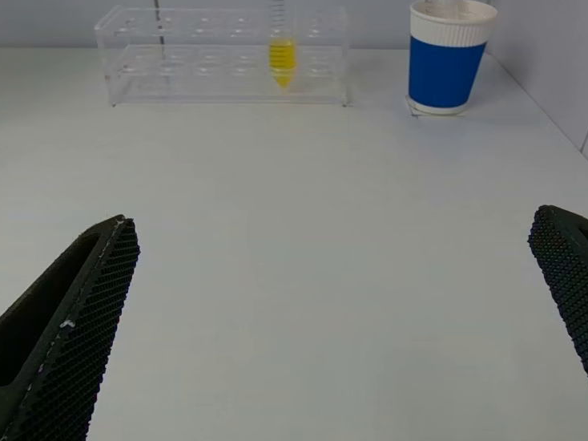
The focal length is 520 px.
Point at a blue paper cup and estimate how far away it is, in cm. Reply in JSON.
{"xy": [452, 22], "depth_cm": 44.1}
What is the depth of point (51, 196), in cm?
38.7
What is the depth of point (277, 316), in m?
0.293
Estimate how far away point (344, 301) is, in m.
0.304
